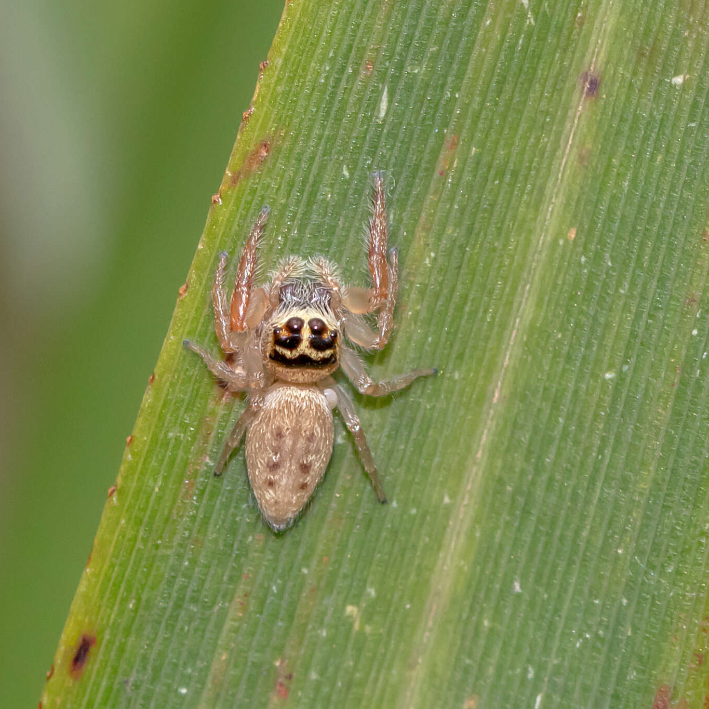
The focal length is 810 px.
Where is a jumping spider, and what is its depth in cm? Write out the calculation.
Position in the image: (302, 361)
Endpoints: (269, 524), (378, 173)
Size in the image = √((378 − 269)² + (524 − 173)²) = 368 px
Actual size ≈ 1.0 cm
Distance from the camera = focal length × actual size / size in the image = 810 × 1.0 / 368 = 2.2 cm
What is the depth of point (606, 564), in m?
0.02
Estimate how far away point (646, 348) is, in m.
0.02
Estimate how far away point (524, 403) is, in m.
0.02
